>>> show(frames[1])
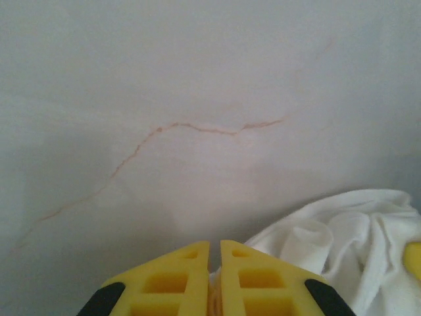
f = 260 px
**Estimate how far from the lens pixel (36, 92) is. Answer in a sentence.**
In this image, the depth of pixel (36, 92) is roughly 0.086 m.

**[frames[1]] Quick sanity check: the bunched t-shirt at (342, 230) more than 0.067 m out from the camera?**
yep

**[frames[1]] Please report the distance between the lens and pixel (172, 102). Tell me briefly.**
By my estimate, pixel (172, 102) is 0.109 m from the camera.

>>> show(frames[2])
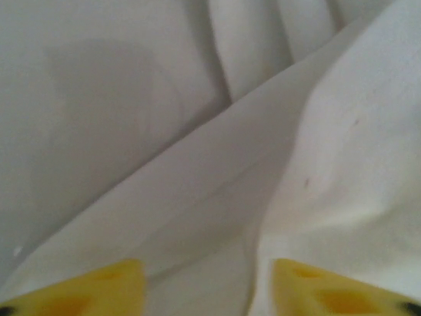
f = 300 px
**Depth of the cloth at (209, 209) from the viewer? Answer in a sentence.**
In this image, the depth of the cloth at (209, 209) is roughly 0.106 m.

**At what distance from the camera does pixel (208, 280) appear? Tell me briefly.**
By my estimate, pixel (208, 280) is 0.113 m from the camera.

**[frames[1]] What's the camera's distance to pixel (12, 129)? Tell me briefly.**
By my estimate, pixel (12, 129) is 0.083 m from the camera.

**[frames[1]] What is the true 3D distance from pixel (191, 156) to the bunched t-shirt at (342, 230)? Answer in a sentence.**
A straight line from pixel (191, 156) to the bunched t-shirt at (342, 230) would be 0.096 m long.

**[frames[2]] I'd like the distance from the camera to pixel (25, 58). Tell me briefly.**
Measured from the camera, pixel (25, 58) is 0.084 m away.

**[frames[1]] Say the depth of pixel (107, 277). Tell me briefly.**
Pixel (107, 277) lies at roughly 0.096 m from the camera.

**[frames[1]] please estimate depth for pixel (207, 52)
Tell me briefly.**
Pixel (207, 52) appears at a camera distance of 0.117 m.

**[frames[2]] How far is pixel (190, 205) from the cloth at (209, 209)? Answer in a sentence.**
The Euclidean distance from pixel (190, 205) to the cloth at (209, 209) measures 0.007 m.

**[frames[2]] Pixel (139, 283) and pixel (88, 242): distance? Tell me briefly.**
Going straight from pixel (139, 283) to pixel (88, 242) covers 0.026 m.

